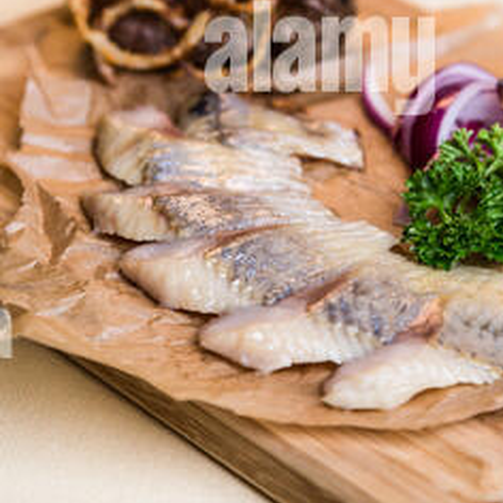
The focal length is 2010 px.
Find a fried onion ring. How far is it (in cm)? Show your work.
Position in the image: (122, 54)
Edge pixels: (73, 15), (190, 50)
Apparent size = sqrt((190 - 73)^2 + (50 - 15)^2) = 122 px
Actual size: about 4.2 cm
Distance from the camera = focal length * actual size / apparent size = 2010 * 4.2 / 122 = 69.2 cm
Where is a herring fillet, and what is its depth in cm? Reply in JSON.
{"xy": [295, 269], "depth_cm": 56.5}
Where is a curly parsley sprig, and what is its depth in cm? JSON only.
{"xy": [495, 203], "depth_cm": 58.9}
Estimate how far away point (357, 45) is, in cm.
71.5
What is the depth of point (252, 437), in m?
0.533
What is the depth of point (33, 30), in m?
0.727
